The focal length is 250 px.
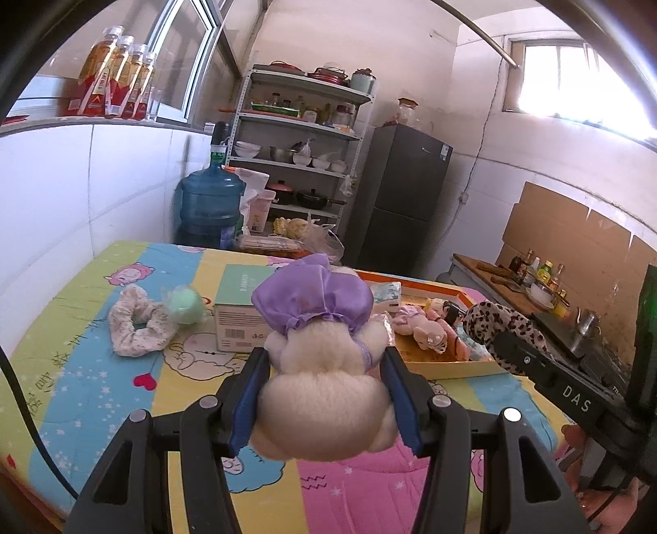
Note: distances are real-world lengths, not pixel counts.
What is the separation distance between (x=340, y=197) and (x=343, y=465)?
210.5 centimetres

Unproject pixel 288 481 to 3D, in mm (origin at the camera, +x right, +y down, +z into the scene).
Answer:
(-30, 154, 154)

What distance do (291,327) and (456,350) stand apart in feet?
0.99

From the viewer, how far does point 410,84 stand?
181.3 centimetres

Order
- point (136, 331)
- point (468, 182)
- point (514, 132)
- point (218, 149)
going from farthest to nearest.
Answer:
point (468, 182)
point (514, 132)
point (218, 149)
point (136, 331)

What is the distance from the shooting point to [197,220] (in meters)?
0.88

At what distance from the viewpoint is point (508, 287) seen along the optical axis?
1012mm

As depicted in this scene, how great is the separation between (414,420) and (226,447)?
0.196 ft

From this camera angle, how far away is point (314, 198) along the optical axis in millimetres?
1986

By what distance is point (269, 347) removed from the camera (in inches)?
4.36

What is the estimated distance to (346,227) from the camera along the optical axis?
2.37 meters

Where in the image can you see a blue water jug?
(212, 201)

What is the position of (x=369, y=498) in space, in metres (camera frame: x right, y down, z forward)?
(0.036, 0.174, 0.150)

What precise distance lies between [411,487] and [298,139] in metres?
2.30

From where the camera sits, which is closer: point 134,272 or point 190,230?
point 134,272

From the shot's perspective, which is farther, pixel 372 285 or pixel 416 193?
pixel 416 193

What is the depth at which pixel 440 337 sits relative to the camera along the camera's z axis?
316 millimetres

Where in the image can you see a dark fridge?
(400, 197)

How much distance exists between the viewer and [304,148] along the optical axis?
174.2cm
